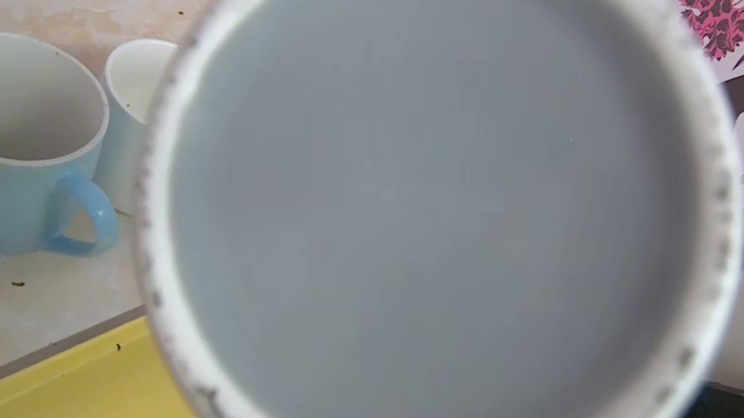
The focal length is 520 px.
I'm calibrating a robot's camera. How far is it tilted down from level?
41°
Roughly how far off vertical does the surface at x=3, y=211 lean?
6°
